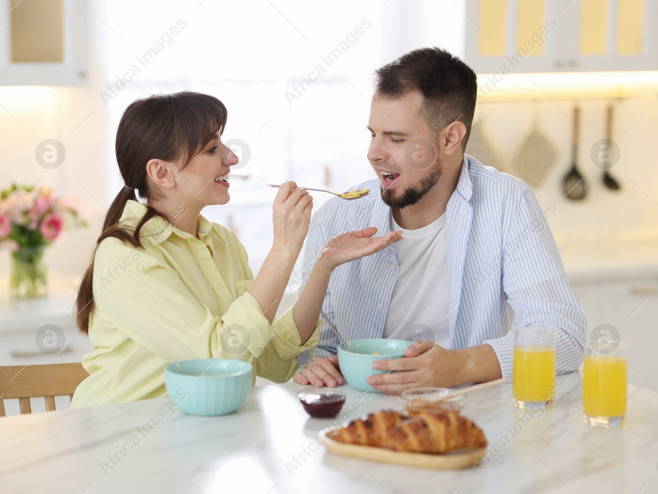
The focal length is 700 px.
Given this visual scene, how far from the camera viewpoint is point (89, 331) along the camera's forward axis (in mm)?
1518

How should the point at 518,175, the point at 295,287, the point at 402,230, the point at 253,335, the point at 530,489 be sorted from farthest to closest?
the point at 518,175, the point at 295,287, the point at 402,230, the point at 253,335, the point at 530,489

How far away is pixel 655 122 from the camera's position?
380 centimetres

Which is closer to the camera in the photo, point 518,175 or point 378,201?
point 378,201

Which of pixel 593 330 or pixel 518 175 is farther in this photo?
pixel 518 175

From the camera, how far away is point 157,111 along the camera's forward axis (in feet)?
5.13

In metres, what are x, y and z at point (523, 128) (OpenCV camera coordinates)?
(0.99, -0.60, 3.58)

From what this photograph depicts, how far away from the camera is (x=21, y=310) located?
8.02 ft

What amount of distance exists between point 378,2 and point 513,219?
192 cm

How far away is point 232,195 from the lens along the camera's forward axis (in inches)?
124

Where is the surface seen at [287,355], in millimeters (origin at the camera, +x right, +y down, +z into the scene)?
(-96, 250, 1622)

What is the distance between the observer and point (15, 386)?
1399mm

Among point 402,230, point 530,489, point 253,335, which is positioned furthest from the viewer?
point 402,230

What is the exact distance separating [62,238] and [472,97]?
1.85 metres

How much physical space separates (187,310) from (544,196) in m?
2.71

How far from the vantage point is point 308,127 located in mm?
3256

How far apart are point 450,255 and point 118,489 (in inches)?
41.7

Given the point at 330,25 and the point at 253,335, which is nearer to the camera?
the point at 253,335

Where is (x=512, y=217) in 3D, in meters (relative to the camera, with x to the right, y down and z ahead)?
(0.45, -0.07, 1.73)

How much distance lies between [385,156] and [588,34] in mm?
1903

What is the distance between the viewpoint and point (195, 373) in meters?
1.24

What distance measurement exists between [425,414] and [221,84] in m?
2.37

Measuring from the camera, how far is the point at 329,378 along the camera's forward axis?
53.8 inches
